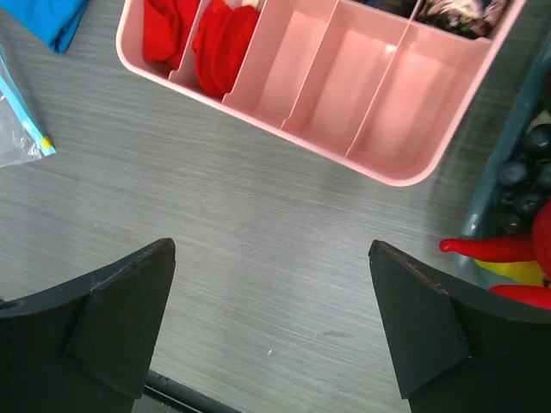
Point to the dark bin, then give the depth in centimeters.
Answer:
(495,180), 24.1 centimeters

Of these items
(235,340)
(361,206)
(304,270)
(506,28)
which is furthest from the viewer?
(235,340)

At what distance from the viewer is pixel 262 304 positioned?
0.395 metres

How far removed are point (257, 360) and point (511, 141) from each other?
1.132ft

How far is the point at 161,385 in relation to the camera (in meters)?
0.469

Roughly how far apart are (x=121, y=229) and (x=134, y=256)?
36.1 centimetres

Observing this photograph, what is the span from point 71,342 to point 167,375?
0.436 metres

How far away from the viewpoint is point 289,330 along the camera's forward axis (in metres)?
0.390

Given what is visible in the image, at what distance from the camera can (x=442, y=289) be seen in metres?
0.088

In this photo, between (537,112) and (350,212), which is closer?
(537,112)

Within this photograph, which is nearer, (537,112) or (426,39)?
(537,112)

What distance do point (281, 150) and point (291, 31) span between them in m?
0.120

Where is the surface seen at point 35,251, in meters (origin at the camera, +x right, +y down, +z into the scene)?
(-0.357, 0.067, 0.493)

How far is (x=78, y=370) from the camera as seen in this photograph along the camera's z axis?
78 millimetres

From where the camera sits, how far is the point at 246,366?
16.24 inches

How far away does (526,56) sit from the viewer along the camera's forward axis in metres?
0.290

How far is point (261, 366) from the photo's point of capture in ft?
1.334

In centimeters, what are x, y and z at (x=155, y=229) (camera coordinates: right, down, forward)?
(-15.4, 2.9, 42.5)
